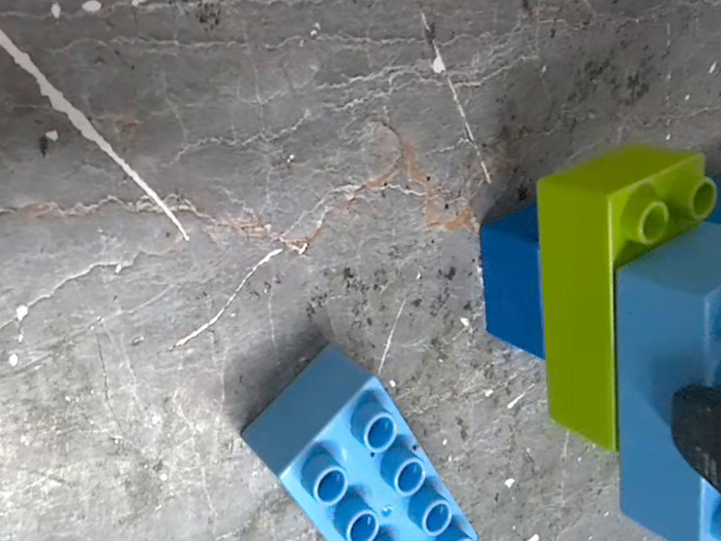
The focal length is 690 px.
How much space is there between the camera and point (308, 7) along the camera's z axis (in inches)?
6.05

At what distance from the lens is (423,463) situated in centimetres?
18.3

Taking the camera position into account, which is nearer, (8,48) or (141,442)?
(8,48)

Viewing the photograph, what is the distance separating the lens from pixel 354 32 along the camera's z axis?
0.533ft

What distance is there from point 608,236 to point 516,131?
43 mm

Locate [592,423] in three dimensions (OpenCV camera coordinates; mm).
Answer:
(53, 34, 194)

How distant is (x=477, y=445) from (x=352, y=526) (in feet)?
0.20

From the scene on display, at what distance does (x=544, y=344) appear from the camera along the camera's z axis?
0.659ft

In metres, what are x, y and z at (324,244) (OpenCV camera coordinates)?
(-0.010, -0.006, 0.172)

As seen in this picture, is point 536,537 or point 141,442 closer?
point 141,442

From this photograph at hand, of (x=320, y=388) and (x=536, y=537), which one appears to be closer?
(x=320, y=388)

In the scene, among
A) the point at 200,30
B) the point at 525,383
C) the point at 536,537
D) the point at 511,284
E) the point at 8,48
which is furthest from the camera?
the point at 536,537

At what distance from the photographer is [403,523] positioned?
0.18m

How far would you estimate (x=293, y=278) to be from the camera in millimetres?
170

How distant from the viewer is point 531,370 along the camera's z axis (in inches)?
9.08

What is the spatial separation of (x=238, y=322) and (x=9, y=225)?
5.8 centimetres

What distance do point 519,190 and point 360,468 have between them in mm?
86

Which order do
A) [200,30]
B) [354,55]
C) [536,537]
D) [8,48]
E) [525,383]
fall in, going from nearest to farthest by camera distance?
[8,48]
[200,30]
[354,55]
[525,383]
[536,537]

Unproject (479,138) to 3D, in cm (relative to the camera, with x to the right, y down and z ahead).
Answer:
(2.8, -3.3, 19.4)

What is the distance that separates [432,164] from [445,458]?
0.08m

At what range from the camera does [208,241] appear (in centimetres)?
15.3

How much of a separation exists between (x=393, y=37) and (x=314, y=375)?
7.9 centimetres

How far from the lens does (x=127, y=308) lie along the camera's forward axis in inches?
5.70
